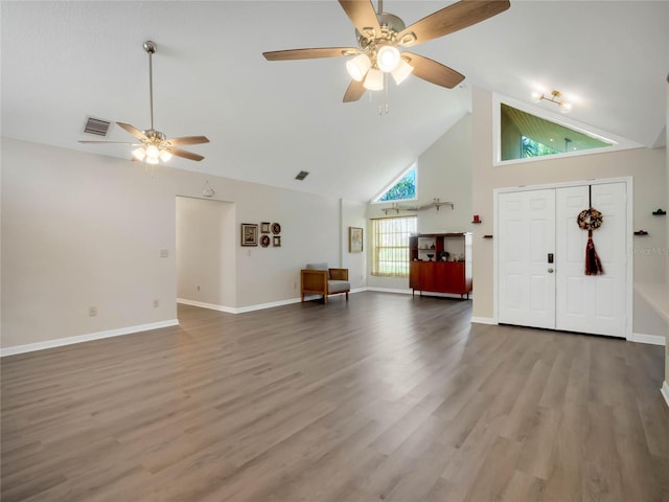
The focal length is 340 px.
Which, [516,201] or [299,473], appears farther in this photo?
[516,201]

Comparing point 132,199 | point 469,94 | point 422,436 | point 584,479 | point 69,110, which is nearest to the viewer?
point 584,479

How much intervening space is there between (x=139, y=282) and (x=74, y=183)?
64.6 inches

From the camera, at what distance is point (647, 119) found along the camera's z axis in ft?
12.0

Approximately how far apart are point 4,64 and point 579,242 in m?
7.04

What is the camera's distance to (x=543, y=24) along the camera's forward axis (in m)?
2.88

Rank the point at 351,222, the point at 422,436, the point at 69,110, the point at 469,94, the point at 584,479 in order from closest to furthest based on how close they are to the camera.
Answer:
the point at 584,479
the point at 422,436
the point at 69,110
the point at 469,94
the point at 351,222

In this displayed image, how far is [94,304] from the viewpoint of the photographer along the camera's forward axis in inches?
191

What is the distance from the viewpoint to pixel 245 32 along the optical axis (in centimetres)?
372

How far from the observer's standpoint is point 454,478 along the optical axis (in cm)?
185

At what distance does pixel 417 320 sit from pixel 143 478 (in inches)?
184

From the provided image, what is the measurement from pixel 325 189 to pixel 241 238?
2.68 meters

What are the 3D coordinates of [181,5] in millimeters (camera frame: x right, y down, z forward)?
(-1411, -2259, 3146)

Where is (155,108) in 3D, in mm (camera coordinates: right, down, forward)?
(-2336, -1860, 4449)

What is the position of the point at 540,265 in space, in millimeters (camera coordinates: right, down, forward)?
(3078, 210, 5090)

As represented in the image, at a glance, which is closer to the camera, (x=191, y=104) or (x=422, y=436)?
(x=422, y=436)

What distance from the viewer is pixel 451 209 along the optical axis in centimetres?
856

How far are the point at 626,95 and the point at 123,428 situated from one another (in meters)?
5.24

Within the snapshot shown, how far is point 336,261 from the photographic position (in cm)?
908

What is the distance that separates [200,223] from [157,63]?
13.2 feet

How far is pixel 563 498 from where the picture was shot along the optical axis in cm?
170

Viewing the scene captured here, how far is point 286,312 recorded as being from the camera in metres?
6.74

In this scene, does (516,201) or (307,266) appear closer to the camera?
(516,201)
